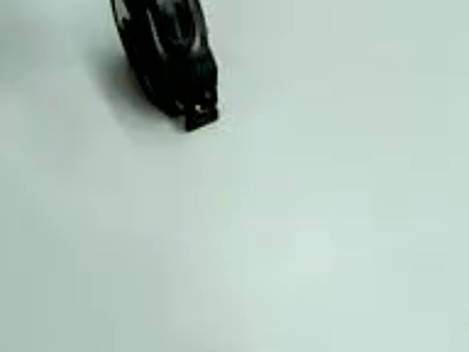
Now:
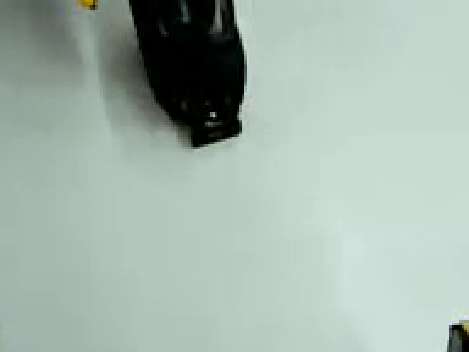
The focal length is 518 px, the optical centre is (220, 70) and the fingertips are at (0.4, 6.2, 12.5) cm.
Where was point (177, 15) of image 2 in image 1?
[174, 39]
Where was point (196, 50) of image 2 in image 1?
[182, 62]
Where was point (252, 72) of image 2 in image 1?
[219, 75]
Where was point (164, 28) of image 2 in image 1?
[163, 48]
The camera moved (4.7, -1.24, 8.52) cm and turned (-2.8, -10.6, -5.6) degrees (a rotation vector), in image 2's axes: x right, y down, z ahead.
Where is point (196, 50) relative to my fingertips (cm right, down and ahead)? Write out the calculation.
In image 1: (182, 62)
Lens distortion: small
Corrected for the turn = (182, 62) rotated by (2.8, 10.6, 5.6) degrees = (280, 38)
Shift in x = 280 - 196 = 84 px
Pixels from centre = 280 - 220 = 60 px
Depth = (focal length * move right - pixels from centre * move ahead) / shift = (518 * 4.7 - 60 * 8.52) / 84 = (2434.6 - 511.2) / 84 = 1923.4 / 84 = 22.9 cm
Right of the camera = (x - centre x) * depth / focal length = (196 - 220) * 22.9 / 518 = -1.1 cm
Down from the camera = (y - centre y) * depth / focal length = (50 - 70) * 22.9 / 518 = -0.9 cm
From the fingertips = (right, down, depth) - fingertips = (-1.1, -0.9, 22.9) - (0.4, 6.2, 12.5) = (-1.5, -7.1, 10.4) cm
Between the fingers? no
